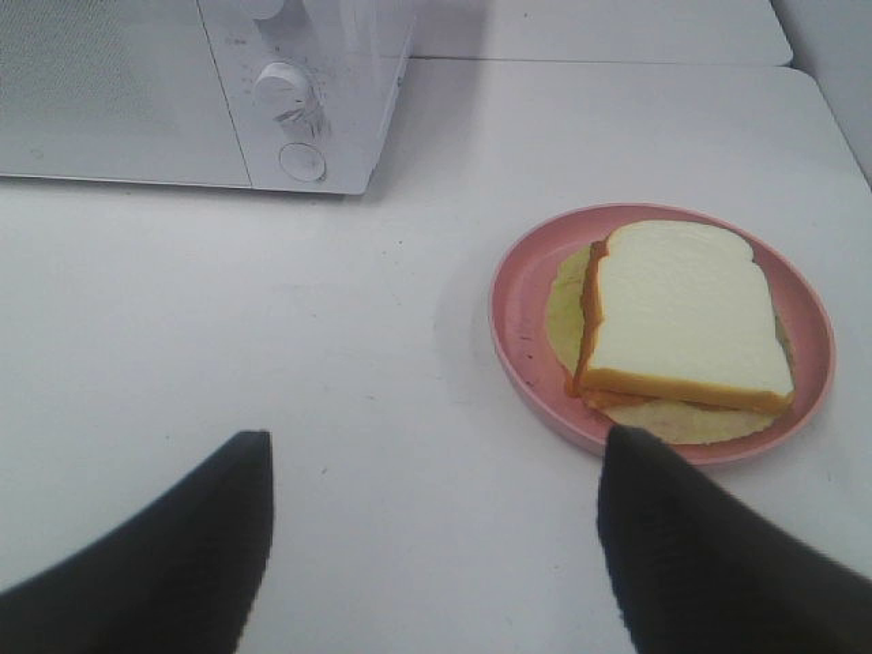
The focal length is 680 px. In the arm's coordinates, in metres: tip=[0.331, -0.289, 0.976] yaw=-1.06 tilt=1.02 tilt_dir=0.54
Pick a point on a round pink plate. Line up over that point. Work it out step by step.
Round pink plate: pixel (515, 307)
Spot straight below the gripper: below the image
Gap right in the image ~ 0.053 m
Gap up in the image ~ 0.230 m
Image right, in the arm's axes = (cos(yaw), sin(yaw)) = (cos(-1.06), sin(-1.06)) = (0.489, -0.872)
Image up, in the arm's axes = (-sin(yaw), cos(yaw)) = (0.872, 0.489)
Move = gap right * image right + gap up * image up = 0.053 * (0.489, -0.872) + 0.230 * (0.872, 0.489) = (0.226, 0.066) m
New position = tip + move = (0.331, -0.289) + (0.226, 0.066) = (0.557, -0.223) m
Distance to move = sqrt(0.226**2 + 0.066**2) = 0.235 m
Lined up before the move (within 0.02 m)? 0.235 >= 0.02, so no
